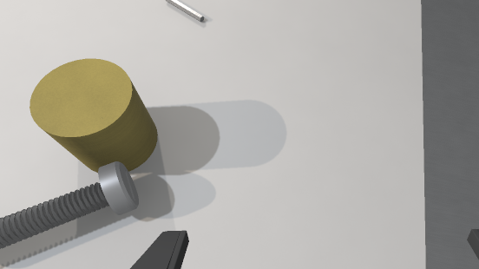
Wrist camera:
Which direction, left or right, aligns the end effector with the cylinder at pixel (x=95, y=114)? left
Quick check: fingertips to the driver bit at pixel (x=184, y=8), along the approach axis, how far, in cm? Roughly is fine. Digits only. 22
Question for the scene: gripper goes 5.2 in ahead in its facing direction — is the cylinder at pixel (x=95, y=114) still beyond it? Nope
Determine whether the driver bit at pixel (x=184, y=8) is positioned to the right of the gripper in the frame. Nope
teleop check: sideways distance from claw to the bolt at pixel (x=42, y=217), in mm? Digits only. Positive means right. -145
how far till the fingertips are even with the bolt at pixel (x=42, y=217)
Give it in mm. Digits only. 50
